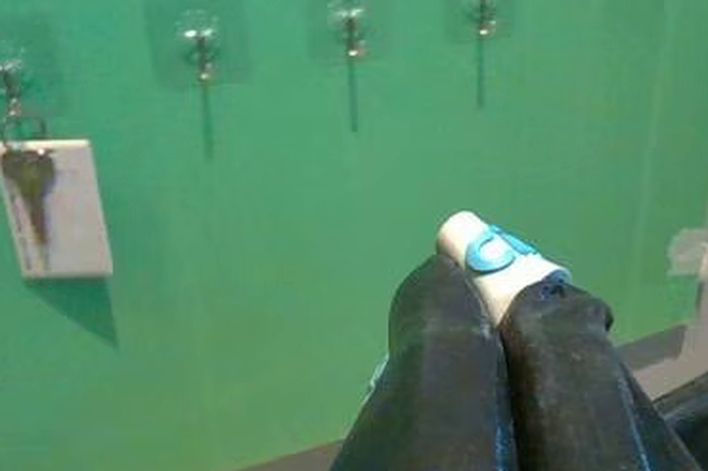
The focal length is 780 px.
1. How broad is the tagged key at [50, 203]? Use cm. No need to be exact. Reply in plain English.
The real-world width of the tagged key at [50, 203] is close to 5 centimeters.
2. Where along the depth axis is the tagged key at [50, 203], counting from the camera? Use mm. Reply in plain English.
In camera coordinates, the tagged key at [50, 203] has a depth of 418 millimeters.
